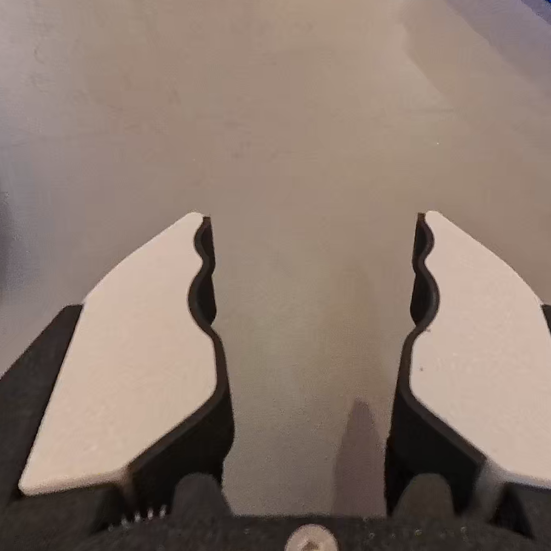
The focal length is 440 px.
Distance, the surface at column 391, row 205 to the surface at column 429, row 127?
The segment joining the surface at column 391, row 205 and the surface at column 429, row 127 has a length of 79 mm.
Distance, the surface at column 420, row 534 to the surface at column 327, row 31?
The segment joining the surface at column 420, row 534 and the surface at column 327, row 31 has a length of 345 mm.
Distance, the surface at column 304, row 377 to the surface at column 227, row 428?
The segment joining the surface at column 304, row 377 and the surface at column 227, row 428 has a length of 109 mm.
